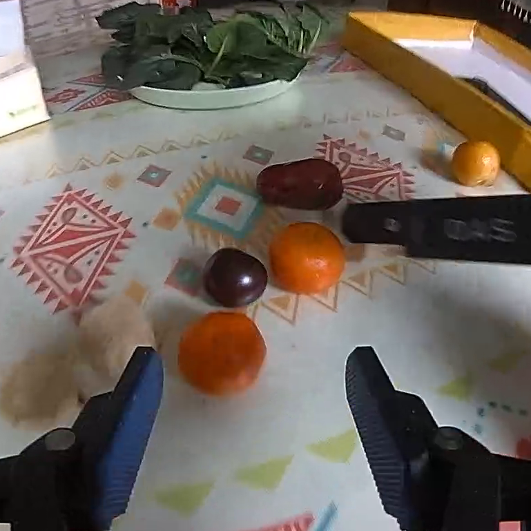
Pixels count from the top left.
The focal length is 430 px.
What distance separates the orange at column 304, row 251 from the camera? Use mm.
Roughly 186 mm from the viewpoint.
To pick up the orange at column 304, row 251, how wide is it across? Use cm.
About 3.4 cm.
